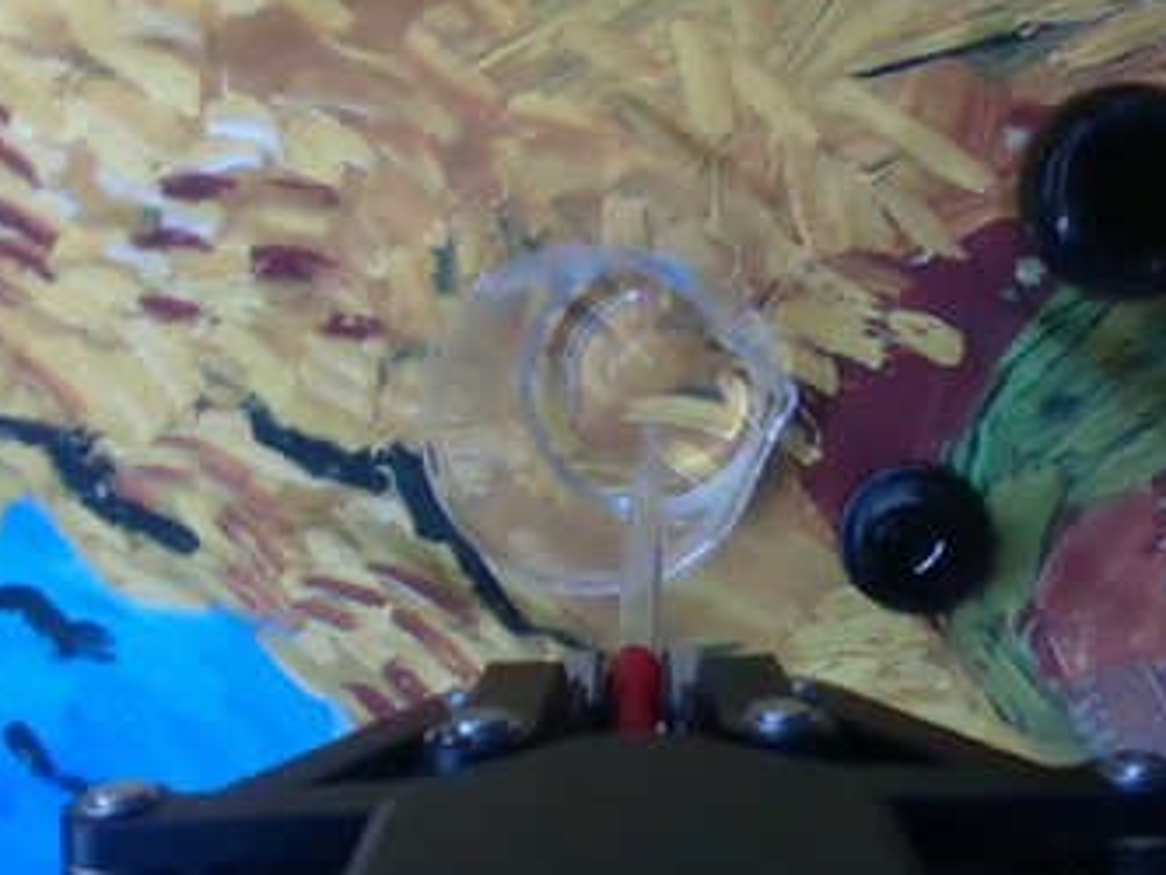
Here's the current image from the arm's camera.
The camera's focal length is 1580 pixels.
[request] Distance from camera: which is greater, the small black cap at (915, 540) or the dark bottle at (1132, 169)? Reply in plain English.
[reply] Between the dark bottle at (1132, 169) and the small black cap at (915, 540), the one that lies farther from the camera is the small black cap.
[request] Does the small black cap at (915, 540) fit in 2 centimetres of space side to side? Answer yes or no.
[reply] no
